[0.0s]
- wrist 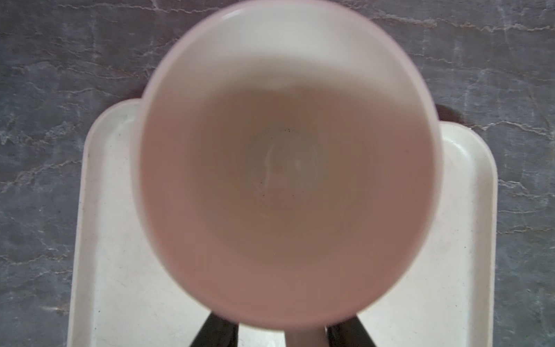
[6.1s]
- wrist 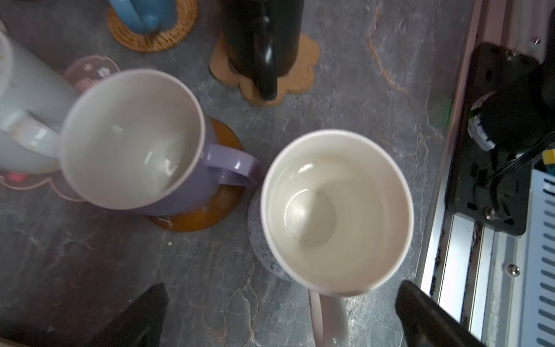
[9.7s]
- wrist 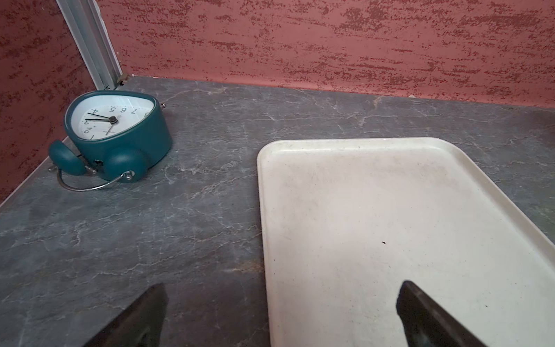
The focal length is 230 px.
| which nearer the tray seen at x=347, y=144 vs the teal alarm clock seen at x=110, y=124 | the teal alarm clock |
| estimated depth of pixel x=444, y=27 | 36.6 cm |
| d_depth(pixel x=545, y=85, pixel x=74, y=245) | 23.0 cm |
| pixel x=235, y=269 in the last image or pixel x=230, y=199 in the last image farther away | pixel x=230, y=199 in the last image |
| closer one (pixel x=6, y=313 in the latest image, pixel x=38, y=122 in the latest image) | pixel x=6, y=313 in the latest image |
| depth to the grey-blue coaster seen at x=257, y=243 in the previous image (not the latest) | 22.2 cm |
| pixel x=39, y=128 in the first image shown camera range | 16.9 cm |
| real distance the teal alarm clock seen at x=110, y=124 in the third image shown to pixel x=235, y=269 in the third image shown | 17.9 cm |
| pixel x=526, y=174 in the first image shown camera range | 16.6 cm |
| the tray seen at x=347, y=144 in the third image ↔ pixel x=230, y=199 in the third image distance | 16.2 cm |
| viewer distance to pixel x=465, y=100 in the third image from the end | 16.5 cm |
